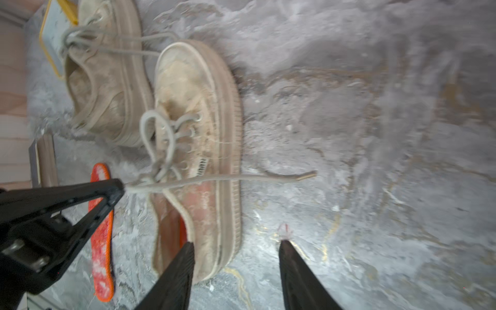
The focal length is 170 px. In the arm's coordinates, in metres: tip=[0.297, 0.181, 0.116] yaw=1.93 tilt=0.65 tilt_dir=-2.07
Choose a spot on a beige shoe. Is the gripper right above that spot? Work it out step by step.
Beige shoe: pixel (107, 84)
Spot straight below the gripper: (281, 203)
Offset right in the picture ≈ -0.204 m
Offset up in the picture ≈ 0.130 m
Picture right, in the arm's axes = (cos(yaw), sin(yaw)) = (cos(1.93), sin(1.93)) = (-0.352, 0.936)
Picture up, in the arm's axes = (-sin(yaw), cos(yaw)) = (-0.936, -0.352)
Move = offset right * picture right + offset up * picture up = -0.204 * (-0.352, 0.936) + 0.130 * (-0.936, -0.352) = (-0.050, -0.237) m
Target = tip + move = (0.297, 0.181) + (-0.050, -0.237) = (0.247, -0.056) m
Length of the move = sqrt((-0.050)^2 + (-0.237)^2) = 0.242 m
Lined up (within 0.02 m)? 0.242 >= 0.02, so no
